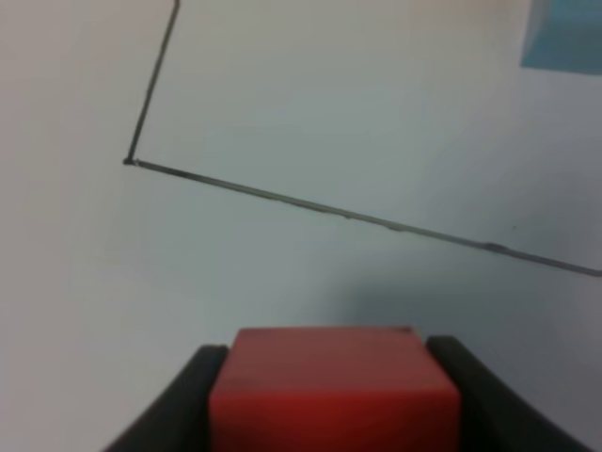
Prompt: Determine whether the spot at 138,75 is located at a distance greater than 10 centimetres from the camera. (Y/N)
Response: Y

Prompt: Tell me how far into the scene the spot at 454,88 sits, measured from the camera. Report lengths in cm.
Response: Close to 22.2 centimetres.

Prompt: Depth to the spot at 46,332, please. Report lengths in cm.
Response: About 23.8 centimetres.

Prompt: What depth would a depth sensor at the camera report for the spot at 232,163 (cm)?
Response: 23.4 centimetres from the camera.

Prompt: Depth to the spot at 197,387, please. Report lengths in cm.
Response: 10.7 centimetres from the camera.

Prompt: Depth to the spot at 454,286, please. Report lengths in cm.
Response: I'd say 21.0 centimetres.

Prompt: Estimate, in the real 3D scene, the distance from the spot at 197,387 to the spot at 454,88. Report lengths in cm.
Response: 16.2 centimetres

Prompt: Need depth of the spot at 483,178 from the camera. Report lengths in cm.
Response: That's 21.4 centimetres.

